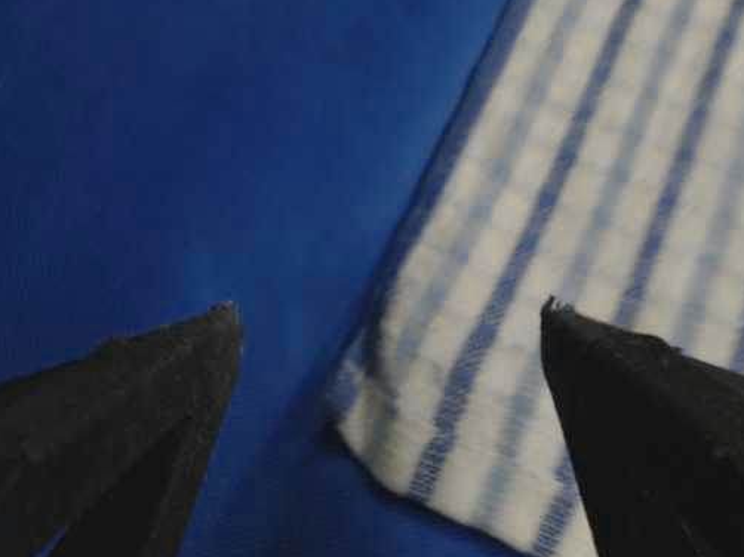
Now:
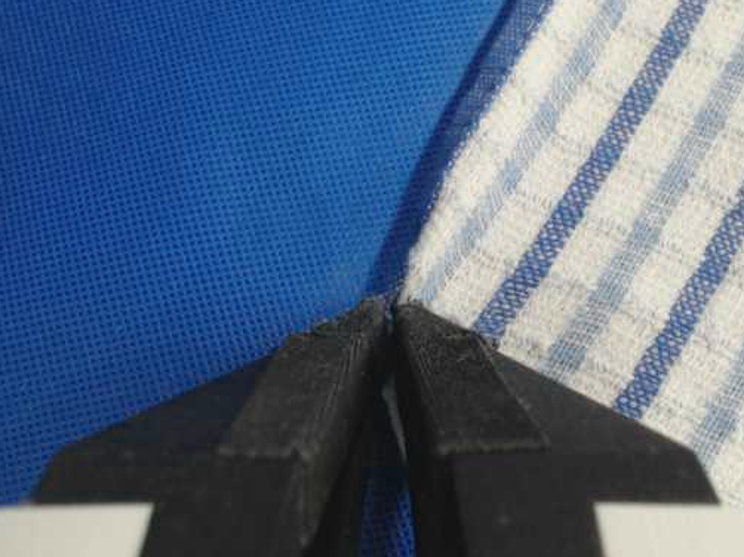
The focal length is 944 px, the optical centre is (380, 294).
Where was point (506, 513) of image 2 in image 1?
on the gripper
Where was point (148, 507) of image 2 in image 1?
moved
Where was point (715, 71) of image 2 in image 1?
[591, 195]
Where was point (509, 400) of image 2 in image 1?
on the gripper
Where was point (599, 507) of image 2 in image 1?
moved
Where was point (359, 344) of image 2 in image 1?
on the gripper
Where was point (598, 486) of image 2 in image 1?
on the gripper
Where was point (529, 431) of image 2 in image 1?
on the gripper
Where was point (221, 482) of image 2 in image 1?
on the gripper
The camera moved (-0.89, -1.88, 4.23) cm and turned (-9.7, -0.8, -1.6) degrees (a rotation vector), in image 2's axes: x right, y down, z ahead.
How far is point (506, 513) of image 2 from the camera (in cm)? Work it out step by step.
Same point in image 1: it moves with the camera, so can't triangulate
Depth ≈ 8.8 cm
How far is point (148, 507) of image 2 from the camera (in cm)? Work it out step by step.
Same point in image 1: it moved, so can't triangulate
Depth ≈ 8.9 cm
